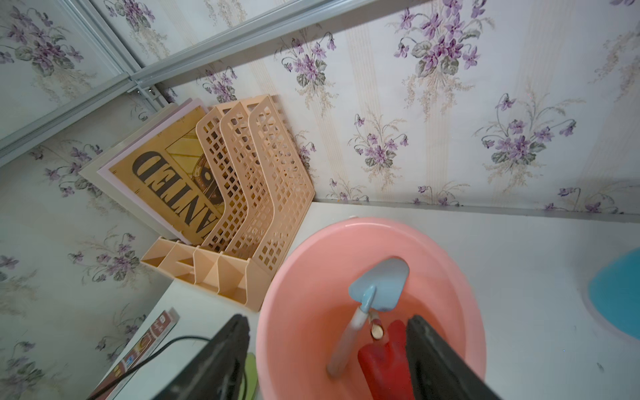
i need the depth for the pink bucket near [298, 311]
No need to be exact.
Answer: ~28cm.
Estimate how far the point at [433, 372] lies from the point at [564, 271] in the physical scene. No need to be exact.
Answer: ~43cm.
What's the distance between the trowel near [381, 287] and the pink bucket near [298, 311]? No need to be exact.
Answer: ~12cm.
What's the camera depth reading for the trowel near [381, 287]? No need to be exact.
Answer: ~31cm.
